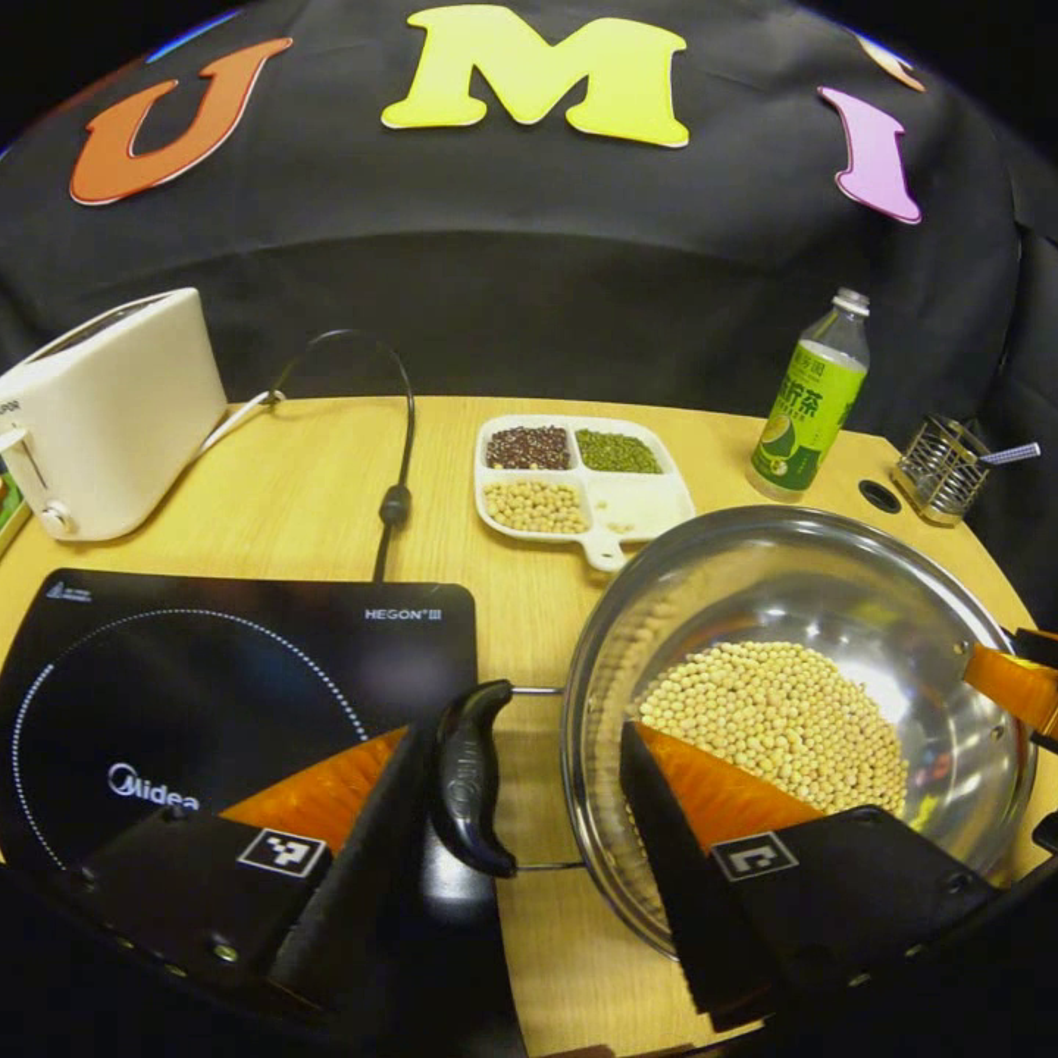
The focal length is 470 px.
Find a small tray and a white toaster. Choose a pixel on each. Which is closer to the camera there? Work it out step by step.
Small tray: at (635, 504), depth ≈ 31.1 cm
White toaster: at (152, 398), depth ≈ 25.0 cm
Depths: 25.0 < 31.1
Closer: white toaster
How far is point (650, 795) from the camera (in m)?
0.105
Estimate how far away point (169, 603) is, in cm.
17.2
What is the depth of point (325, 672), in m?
0.163
